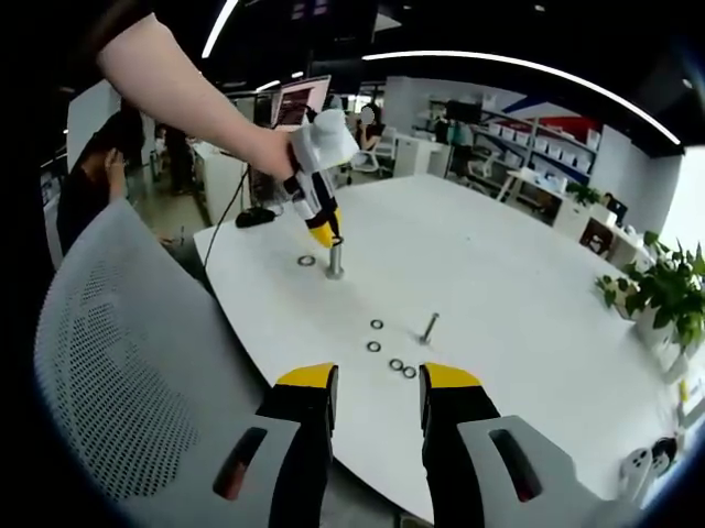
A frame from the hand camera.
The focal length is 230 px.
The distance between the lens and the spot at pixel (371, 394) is 0.25 metres.
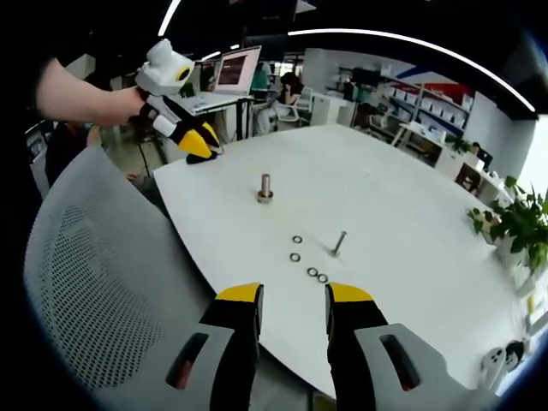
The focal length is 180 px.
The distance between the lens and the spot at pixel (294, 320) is 0.22 metres.
